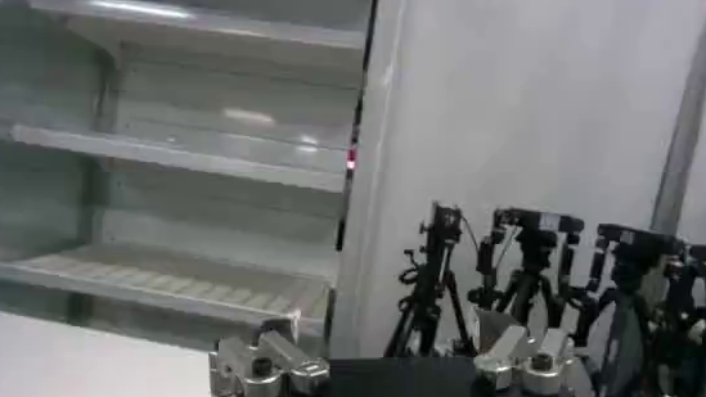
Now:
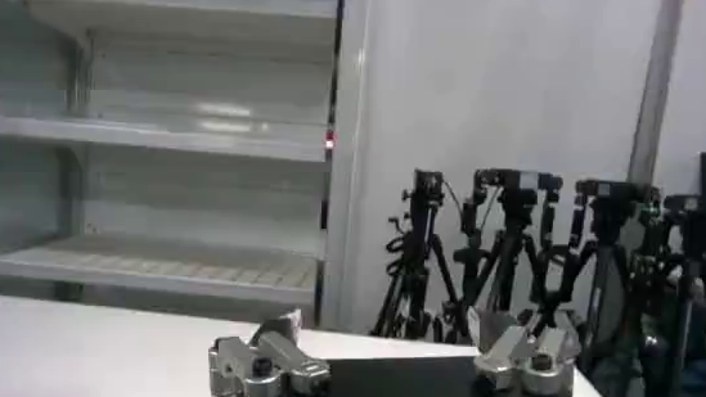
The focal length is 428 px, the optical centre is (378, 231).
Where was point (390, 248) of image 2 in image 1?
[403, 279]
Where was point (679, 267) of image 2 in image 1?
[703, 321]
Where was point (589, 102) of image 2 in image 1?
[616, 141]
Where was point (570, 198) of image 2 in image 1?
[591, 241]
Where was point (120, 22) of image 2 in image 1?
[152, 40]
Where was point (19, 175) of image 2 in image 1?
[44, 183]
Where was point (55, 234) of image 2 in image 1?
[75, 242]
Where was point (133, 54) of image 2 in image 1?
[163, 69]
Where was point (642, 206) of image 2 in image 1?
[667, 258]
